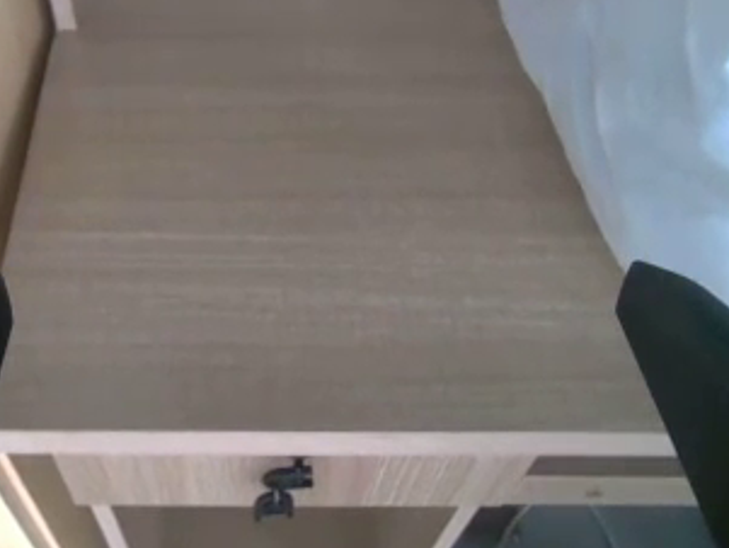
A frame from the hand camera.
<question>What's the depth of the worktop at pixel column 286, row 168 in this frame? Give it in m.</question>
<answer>0.517m</answer>
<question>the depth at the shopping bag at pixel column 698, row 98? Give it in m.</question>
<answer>0.417m</answer>
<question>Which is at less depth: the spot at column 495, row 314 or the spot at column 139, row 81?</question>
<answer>the spot at column 495, row 314</answer>
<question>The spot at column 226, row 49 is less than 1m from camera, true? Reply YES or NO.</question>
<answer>YES</answer>
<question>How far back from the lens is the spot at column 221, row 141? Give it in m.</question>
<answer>0.525m</answer>
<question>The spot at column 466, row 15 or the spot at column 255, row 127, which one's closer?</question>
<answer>the spot at column 255, row 127</answer>
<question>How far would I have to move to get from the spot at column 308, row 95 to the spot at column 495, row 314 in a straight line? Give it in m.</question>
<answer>0.206m</answer>
